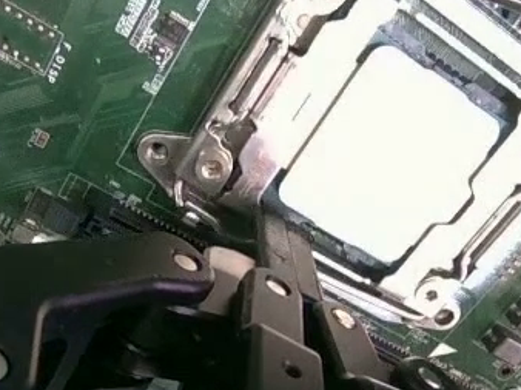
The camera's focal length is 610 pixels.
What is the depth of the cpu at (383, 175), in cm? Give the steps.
Real size ≈ 4.4 cm
Edge pixels: (341, 239), (446, 81)
Size in the image = √((446 - 341)² + (239 - 81)²) = 190 px
Distance = focal length · real size / size in the image = 610 · 4.4 / 190 = 14.1 cm
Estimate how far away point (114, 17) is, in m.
0.133
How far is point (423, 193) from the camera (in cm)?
15.0
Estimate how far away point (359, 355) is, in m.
0.117
